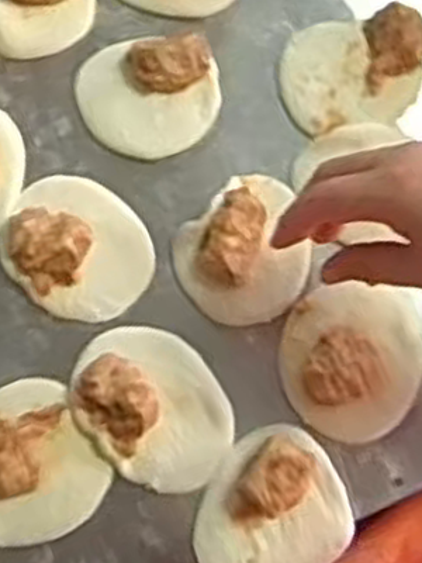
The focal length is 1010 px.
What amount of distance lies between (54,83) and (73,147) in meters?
0.049

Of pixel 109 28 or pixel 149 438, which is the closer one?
pixel 149 438

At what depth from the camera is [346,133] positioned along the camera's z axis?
0.656m

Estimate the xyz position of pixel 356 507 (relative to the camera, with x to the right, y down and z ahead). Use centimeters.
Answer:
(8.3, 12.9, 60.6)

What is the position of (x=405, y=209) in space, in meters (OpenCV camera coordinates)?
(0.090, -0.034, 0.473)

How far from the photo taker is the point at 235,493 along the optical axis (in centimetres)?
59.6

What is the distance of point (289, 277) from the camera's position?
637mm

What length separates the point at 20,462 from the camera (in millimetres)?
575

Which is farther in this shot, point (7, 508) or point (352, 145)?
point (352, 145)

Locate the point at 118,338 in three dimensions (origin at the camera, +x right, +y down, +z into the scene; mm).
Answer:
(-56, 34, 613)

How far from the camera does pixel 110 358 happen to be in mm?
594

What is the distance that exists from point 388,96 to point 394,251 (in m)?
0.207

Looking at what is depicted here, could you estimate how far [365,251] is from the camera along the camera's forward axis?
50.0cm

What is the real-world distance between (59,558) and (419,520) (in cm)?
22.0

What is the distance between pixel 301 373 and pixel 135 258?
0.404 feet

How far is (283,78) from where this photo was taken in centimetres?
67.2

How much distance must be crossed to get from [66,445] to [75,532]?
0.048 meters

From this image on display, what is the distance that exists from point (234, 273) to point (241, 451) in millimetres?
103

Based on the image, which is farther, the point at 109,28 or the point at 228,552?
the point at 109,28

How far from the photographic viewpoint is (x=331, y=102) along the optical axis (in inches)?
26.11

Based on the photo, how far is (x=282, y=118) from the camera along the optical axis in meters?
0.665
